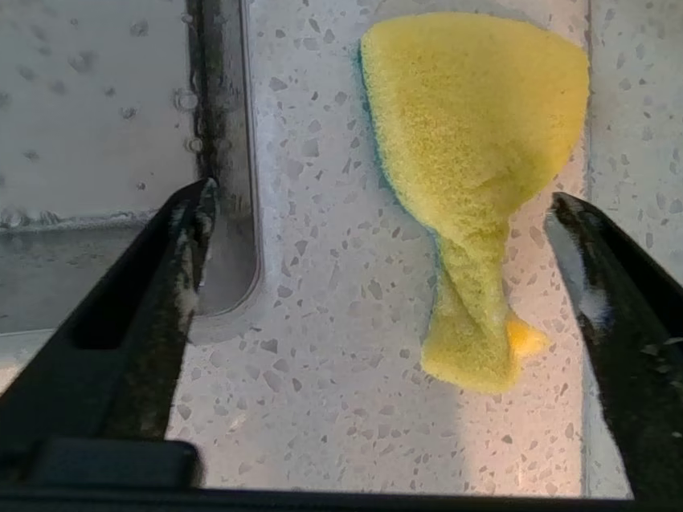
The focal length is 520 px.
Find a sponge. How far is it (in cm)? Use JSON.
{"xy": [476, 152], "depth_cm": 13.4}
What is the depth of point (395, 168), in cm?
13.5
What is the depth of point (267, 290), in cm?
14.4
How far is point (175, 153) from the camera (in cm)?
33.6
